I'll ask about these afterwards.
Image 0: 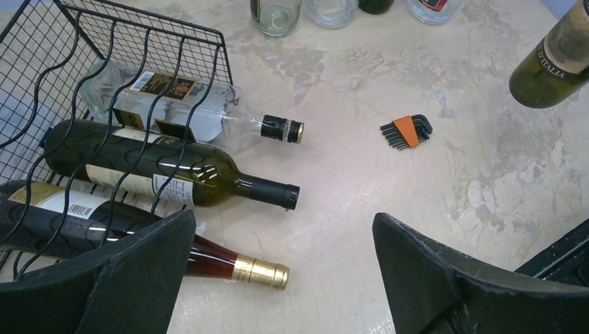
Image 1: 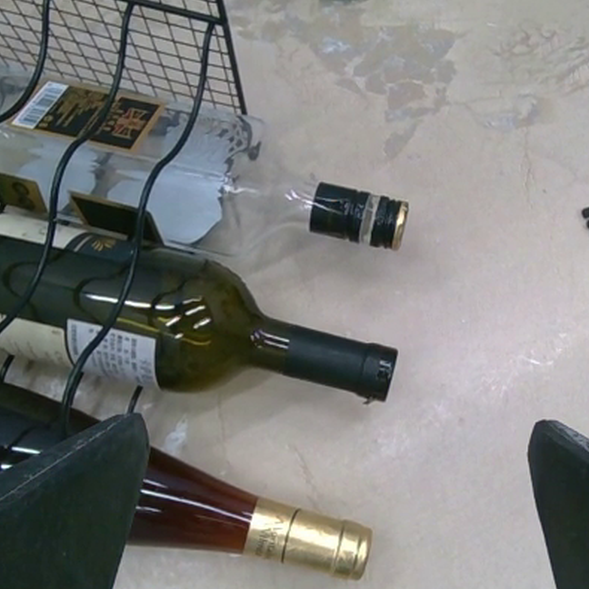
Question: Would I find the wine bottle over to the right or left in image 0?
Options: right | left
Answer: right

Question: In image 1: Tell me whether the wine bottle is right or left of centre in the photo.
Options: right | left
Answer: left

